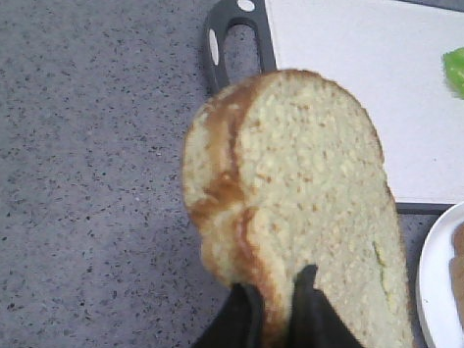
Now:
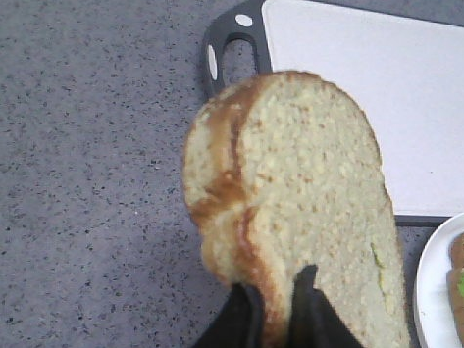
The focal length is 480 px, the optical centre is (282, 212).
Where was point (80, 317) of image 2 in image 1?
[82, 303]
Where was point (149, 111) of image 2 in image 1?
[150, 96]
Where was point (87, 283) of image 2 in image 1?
[89, 269]
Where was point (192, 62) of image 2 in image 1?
[193, 47]
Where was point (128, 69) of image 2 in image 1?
[128, 53]
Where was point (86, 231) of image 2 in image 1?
[87, 217]
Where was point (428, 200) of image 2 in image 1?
[431, 188]
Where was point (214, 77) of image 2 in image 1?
[215, 63]
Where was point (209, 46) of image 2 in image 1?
[210, 31]
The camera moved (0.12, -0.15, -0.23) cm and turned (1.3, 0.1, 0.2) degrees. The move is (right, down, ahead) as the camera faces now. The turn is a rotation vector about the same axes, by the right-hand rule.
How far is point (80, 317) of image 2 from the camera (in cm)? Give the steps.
In image 1: (82, 303)
Lens distortion: small
Corrected for the turn = (82, 303) rotated by (-1.3, -0.1, -0.2) degrees = (80, 315)
Parallax in y = 315 − 317 = -2 px, too small to triangulate
Estimated depth ≈ 26.2 cm
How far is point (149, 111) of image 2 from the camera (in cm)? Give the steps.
In image 1: (150, 96)
Lens distortion: small
Corrected for the turn = (150, 96) rotated by (-1.3, -0.1, -0.2) degrees = (149, 108)
Parallax in y = 108 − 111 = -3 px, too small to triangulate
Estimated depth ≈ 34.9 cm
